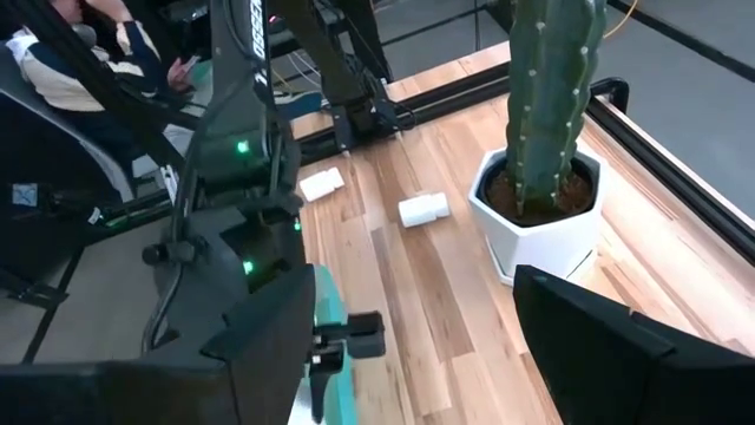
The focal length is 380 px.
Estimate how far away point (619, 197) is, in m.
0.520
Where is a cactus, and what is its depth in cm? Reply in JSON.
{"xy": [559, 25], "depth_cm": 26.3}
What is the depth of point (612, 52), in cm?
208.5
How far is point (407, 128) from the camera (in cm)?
74.6
